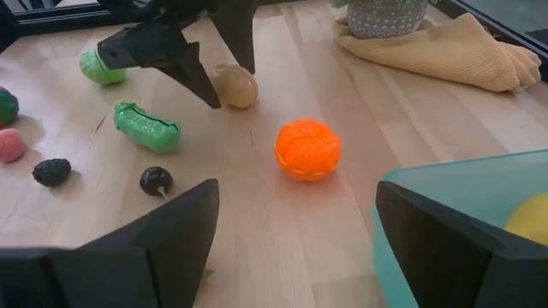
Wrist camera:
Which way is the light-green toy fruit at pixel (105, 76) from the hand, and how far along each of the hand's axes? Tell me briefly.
21.7 cm to the left, 2.3 cm up and 25.3 cm forward, relative to the hand.
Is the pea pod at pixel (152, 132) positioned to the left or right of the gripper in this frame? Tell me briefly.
It's left for the pea pod at pixel (152, 132).
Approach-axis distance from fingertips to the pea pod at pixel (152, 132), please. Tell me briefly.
Roughly 14.2 cm.
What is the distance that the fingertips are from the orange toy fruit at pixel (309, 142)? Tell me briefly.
My estimate: 10.7 cm.
